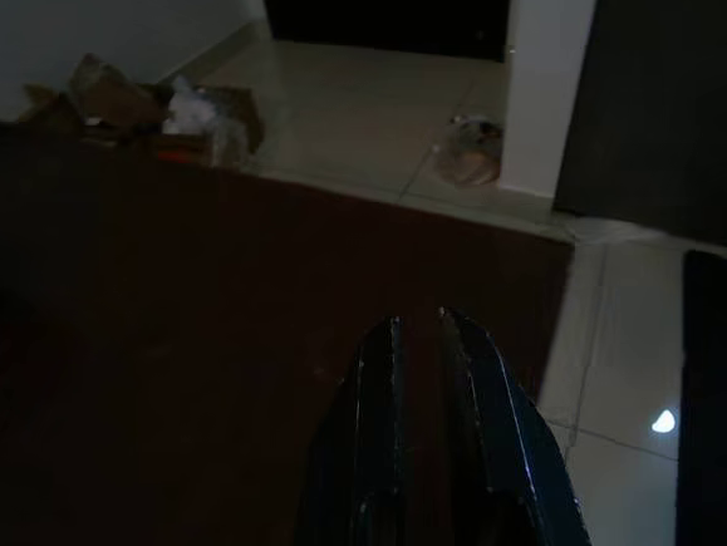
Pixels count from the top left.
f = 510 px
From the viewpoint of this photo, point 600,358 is 97 cm away.
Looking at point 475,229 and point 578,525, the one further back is point 475,229.
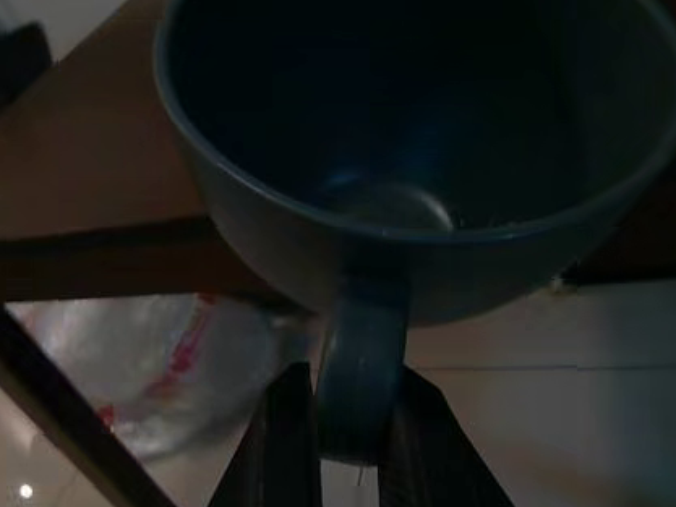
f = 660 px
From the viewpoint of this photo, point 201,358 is 108 cm away.
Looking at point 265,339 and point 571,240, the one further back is point 265,339.
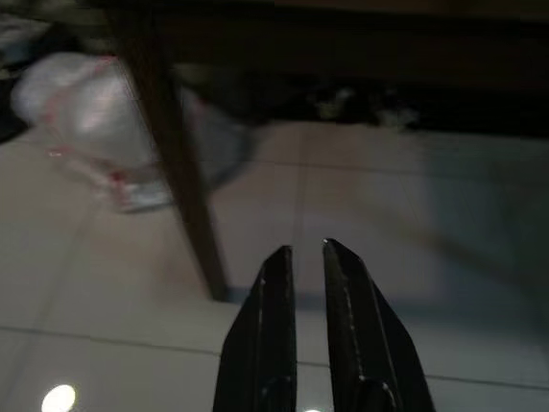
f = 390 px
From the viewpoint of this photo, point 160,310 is 84 cm away.
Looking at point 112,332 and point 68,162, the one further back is point 68,162.
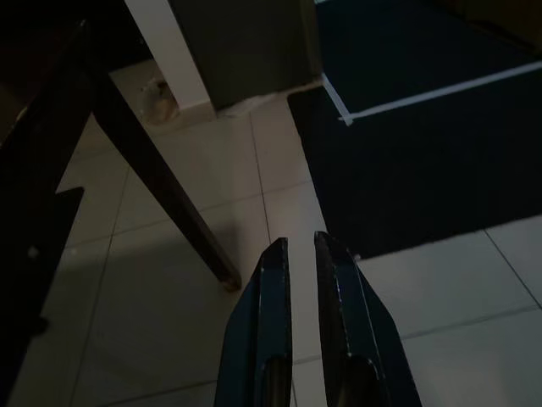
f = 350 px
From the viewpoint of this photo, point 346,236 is 94 cm away.
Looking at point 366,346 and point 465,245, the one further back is point 465,245.
